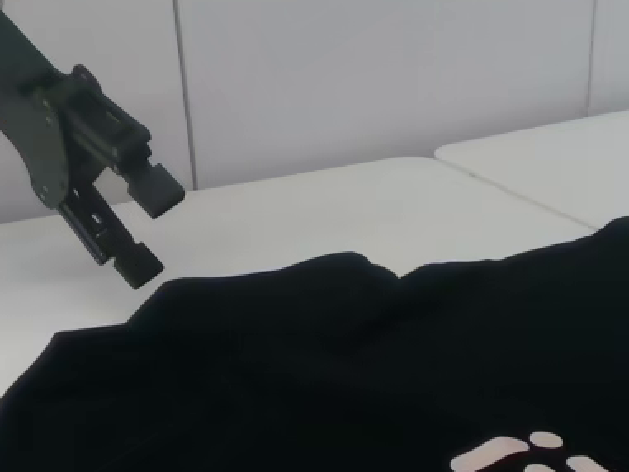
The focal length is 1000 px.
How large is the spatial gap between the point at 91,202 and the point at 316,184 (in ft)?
0.945

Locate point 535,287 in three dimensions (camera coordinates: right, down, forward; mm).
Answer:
(129, 31, 585)

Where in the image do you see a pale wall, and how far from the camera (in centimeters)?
[349, 28], 84.6 centimeters

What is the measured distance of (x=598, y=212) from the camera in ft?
2.333

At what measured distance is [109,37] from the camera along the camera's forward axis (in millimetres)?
771

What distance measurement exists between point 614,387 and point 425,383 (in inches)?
3.50

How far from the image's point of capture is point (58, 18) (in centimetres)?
75.3

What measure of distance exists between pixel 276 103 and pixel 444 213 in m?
0.195

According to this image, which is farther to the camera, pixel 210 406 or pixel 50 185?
pixel 50 185

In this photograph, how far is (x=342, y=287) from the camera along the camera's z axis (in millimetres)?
585

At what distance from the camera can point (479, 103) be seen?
923 mm

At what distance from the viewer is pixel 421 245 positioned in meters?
0.674

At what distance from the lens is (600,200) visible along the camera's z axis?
73.4 centimetres

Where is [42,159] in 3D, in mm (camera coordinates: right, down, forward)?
(-147, -41, 543)

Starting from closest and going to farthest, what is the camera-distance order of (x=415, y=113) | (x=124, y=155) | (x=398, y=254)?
(x=124, y=155)
(x=398, y=254)
(x=415, y=113)

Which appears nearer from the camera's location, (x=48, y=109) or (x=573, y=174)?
(x=48, y=109)

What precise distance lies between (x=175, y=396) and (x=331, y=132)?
434mm

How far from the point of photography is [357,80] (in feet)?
2.840
